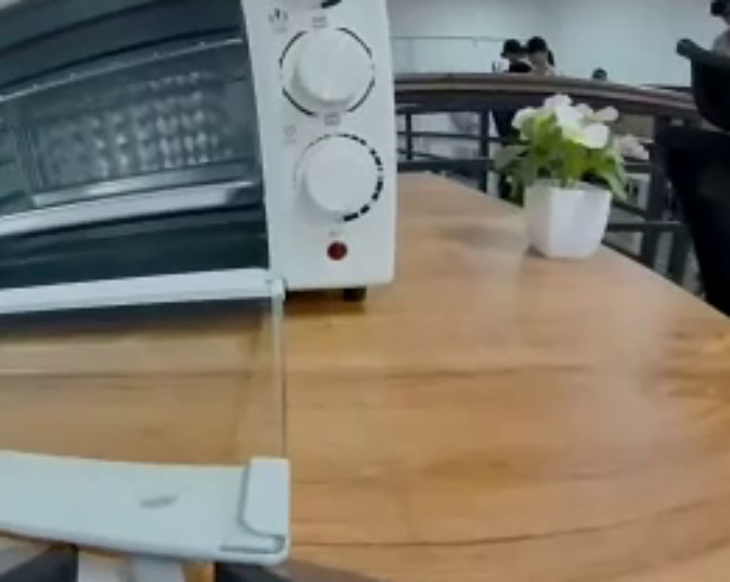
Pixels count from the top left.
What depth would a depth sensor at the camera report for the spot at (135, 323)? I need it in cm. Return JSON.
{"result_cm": 28.2}
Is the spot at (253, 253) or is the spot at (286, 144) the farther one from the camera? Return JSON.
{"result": "spot at (253, 253)"}
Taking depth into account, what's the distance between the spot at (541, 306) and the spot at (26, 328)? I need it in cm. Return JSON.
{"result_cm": 40.8}
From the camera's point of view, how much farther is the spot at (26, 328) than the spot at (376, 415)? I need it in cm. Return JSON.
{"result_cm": 5.6}
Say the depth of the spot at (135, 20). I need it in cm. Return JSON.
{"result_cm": 27.8}
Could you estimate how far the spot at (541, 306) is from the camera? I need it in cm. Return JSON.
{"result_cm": 34.5}
